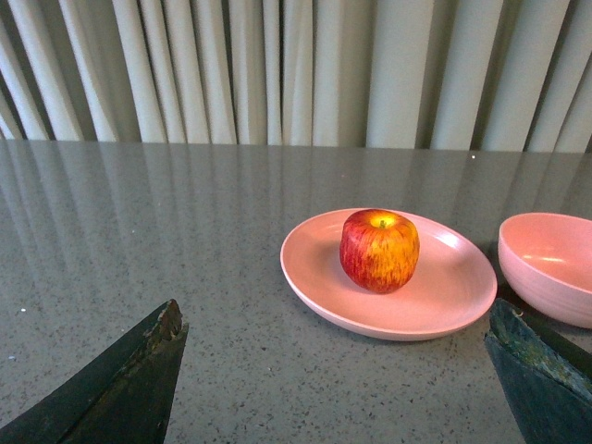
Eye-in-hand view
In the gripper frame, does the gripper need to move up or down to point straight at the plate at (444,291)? It's down.
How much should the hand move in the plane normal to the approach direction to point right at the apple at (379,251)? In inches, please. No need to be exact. You'd move 2 inches right and 4 inches down.
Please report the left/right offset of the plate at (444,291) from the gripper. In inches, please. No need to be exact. I'd say 5 inches right.
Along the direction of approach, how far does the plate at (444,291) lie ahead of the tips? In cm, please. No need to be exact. The plate at (444,291) is 18 centimetres ahead.
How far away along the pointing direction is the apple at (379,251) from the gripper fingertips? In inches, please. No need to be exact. Close to 7 inches.
